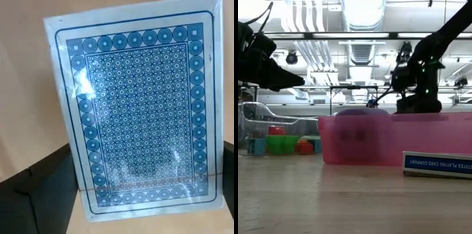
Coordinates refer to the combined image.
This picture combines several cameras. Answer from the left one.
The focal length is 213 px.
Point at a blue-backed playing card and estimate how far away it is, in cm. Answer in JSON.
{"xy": [142, 107], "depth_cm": 8.5}
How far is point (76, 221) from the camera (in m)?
0.177
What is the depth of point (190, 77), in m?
0.082
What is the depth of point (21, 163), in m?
0.157
